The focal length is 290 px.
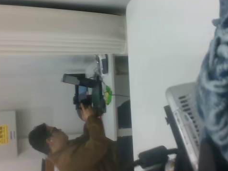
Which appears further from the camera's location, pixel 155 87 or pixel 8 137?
pixel 8 137

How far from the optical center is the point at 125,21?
3.408 feet

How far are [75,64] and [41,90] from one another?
0.755m

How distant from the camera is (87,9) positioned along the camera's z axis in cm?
105.7

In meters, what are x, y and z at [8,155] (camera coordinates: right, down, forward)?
(-1.252, 0.831, 3.525)

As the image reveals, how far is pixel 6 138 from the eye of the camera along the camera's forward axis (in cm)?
349.4

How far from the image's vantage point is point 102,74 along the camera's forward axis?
6.569 ft

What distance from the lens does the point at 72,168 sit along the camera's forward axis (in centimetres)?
213.3

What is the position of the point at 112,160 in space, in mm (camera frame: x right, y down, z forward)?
(-10, 548, 2145)

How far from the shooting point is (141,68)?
840mm

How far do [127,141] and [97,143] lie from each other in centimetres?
21.9

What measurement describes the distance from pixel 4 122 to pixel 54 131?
4.510 feet

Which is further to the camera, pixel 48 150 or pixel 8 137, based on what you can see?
pixel 8 137

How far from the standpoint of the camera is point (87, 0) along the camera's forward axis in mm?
964

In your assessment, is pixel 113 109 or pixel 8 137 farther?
pixel 8 137

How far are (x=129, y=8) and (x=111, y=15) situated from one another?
117 mm

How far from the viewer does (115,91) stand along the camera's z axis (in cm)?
184.4
